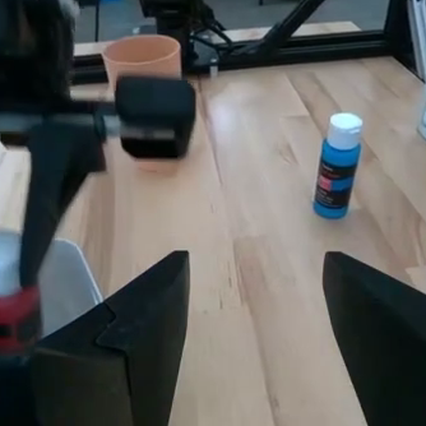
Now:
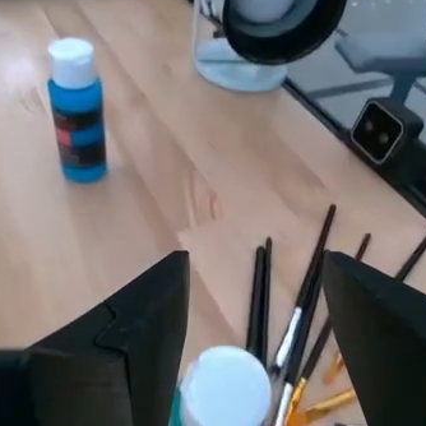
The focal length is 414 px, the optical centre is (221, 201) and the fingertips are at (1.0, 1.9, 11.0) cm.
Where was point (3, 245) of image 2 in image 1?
[275, 256]
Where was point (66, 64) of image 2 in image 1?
[343, 132]
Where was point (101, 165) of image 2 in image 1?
[345, 206]
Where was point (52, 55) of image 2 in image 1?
[332, 124]
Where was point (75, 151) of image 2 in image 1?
[331, 194]
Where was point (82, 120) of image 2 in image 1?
[343, 172]
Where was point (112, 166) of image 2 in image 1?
[351, 207]
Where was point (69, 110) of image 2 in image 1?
[337, 164]
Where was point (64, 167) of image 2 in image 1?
[316, 205]
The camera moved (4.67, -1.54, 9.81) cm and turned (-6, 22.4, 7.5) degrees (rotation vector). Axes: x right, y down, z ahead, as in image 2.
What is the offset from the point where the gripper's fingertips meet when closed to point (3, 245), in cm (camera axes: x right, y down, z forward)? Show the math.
Same point in image 1: (275, 256)
Lens distortion: small
Without the rotation = (275, 256) rotated by (6, -22.4, -7.5) degrees = (115, 216)
Parallax in x = 115 − 3 = 112 px
Pixels from centre = 115 − 221 = -106 px
Depth = (focal length × move right − pixels from centre × move ahead) / parallax = (414 × 4.67 − (-106) × 9.81) / 112 = (1933.38 − (-1039.86)) / 112 = 2973.24 / 112 = 26.5 cm
Right of the camera = (x − centre x) × depth / focal length = (3 − 221) × 26.5 / 414 = -14.0 cm
Down from the camera = (y − centre y) × depth / focal length = (245 − 201) × 26.5 / 414 = 2.8 cm
Offset = (right, down, depth) − fingertips = (-14.0, 2.8, 26.5) − (1.0, 1.9, 11.0) = (-15.0, 0.9, 15.5) cm
Between the fingers? no
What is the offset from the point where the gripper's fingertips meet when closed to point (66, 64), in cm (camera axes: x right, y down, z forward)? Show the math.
Same point in image 1: (343, 132)
Lens distortion: small
Without the rotation = (343, 132) rotated by (6, -22.4, -7.5) degrees = (166, 84)
Parallax in x = 166 − 66 = 100 px
Pixels from centre = 166 − 221 = -55 px
Depth = (focal length × move right − pixels from centre × move ahead) / parallax = (414 × 4.67 − (-55) × 9.81) / 100 = (1933.38 − (-539.55)) / 100 = 2472.93 / 100 = 24.7 cm
Right of the camera = (x − centre x) × depth / focal length = (66 − 221) × 24.7 / 414 = -9.2 cm
Down from the camera = (y − centre y) × depth / focal length = (64 − 201) × 24.7 / 414 = -8.2 cm
Offset = (right, down, depth) − fingertips = (-9.2, -8.2, 24.7) − (1.0, 1.9, 11.0) = (-10.2, -10.1, 13.7) cm
Between the fingers? no
